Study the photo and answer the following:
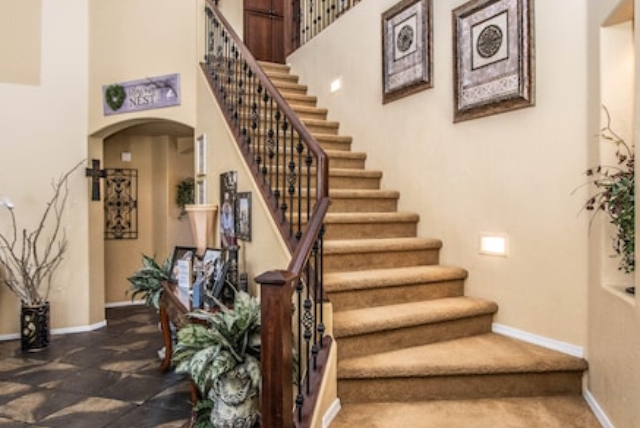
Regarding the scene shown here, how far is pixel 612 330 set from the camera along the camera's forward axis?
2163 mm

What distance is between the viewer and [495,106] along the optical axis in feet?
10.0

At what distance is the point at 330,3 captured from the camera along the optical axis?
5.37 m

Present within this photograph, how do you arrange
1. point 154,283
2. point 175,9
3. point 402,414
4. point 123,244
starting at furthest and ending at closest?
point 123,244, point 175,9, point 154,283, point 402,414

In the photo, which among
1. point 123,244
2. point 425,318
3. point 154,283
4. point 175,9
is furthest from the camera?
point 123,244

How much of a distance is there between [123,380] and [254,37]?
5509mm

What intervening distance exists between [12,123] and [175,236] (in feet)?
8.76

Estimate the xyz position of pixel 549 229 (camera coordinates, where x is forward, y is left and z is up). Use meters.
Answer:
(2.75, -1.39, -0.09)

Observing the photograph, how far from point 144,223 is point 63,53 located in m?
2.61

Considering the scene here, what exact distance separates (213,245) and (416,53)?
2.37m

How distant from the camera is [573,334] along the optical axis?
103 inches

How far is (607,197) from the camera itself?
2.11m

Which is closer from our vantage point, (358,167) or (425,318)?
(425,318)

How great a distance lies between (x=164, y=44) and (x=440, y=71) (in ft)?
10.0

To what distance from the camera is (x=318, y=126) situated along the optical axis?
4805 mm

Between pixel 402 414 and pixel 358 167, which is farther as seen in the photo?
pixel 358 167

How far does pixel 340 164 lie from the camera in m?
4.30

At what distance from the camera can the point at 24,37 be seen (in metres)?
4.84

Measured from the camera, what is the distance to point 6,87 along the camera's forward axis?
4.81m

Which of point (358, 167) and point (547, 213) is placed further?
point (358, 167)

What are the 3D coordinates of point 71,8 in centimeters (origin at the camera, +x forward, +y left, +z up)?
(502, 277, 229)

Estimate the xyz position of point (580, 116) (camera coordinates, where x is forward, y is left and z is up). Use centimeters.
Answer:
(258, -149, 56)

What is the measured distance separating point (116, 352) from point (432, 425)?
3.39m
